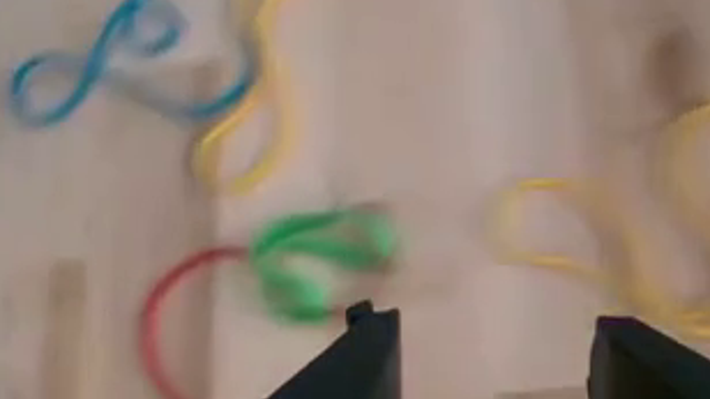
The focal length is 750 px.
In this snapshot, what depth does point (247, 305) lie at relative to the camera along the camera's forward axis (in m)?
0.25

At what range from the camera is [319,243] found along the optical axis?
0.25 m

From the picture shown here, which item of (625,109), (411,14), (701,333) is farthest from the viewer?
(411,14)

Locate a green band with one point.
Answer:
[316,243]

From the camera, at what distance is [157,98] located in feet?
0.90

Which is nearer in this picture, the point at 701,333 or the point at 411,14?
the point at 701,333

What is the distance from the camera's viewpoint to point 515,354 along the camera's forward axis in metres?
0.23

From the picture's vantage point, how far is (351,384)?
0.263 ft

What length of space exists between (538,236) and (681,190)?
0.05 meters

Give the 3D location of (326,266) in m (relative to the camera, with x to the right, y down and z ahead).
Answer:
(-0.009, 0.022, 0.246)

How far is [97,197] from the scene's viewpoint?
0.27 m

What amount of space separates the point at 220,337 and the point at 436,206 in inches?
3.19

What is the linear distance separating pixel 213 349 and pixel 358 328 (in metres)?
0.15

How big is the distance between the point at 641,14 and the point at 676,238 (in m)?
0.08

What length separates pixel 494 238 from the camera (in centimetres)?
23.8

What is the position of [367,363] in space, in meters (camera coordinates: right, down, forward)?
(0.002, 0.019, 0.086)

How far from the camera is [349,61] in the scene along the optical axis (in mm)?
266

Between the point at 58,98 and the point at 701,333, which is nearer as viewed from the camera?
the point at 701,333
